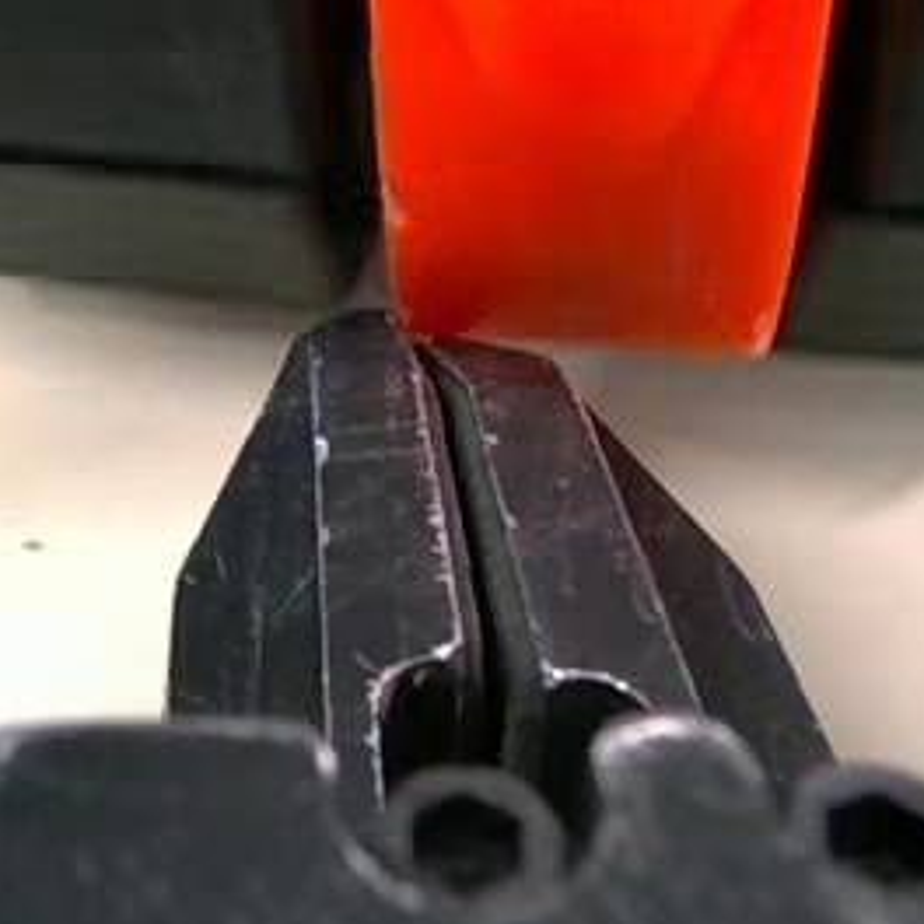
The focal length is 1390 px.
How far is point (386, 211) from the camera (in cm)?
9.1
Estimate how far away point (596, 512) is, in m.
0.07
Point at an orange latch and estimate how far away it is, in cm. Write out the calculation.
Position in the image: (596, 78)
Opposite edges: (376, 91), (817, 91)
Apparent size = 817 - 376 = 441 px
Real size ~ 2.5 cm
Depth = focal length * real size / apparent size = 1390 * 2.5 / 441 = 7.9 cm
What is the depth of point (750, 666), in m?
0.06
